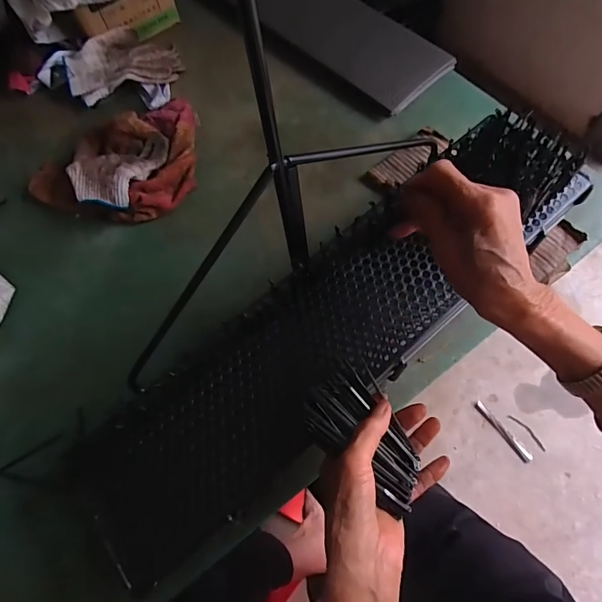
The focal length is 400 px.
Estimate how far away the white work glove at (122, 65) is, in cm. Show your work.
Edge pixels: (69, 84), (178, 52)
Physical size ≈ 18.7 cm
Apparent size = √((178 − 69)² + (84 − 52)²) = 114 px
Distance from the camera = focal length × physical size / apparent size = 400 × 18.7 / 114 = 65.6 cm
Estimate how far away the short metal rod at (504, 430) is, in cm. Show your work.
Edge pixels: (475, 401), (530, 461)
Physical size ≈ 20.3 cm
Apparent size = √((530 − 475)² + (461 − 401)²) = 81 px
Distance from the camera = focal length × physical size / apparent size = 400 × 20.3 / 81 = 100.2 cm
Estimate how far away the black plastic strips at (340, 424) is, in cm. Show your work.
Edge pixels: (325, 377), (405, 516)
Physical size ≈ 13.7 cm
Apparent size = √((405 − 325)² + (516 − 377)²) = 160 px
Distance from the camera = focal length × physical size / apparent size = 400 × 13.7 / 160 = 34.2 cm
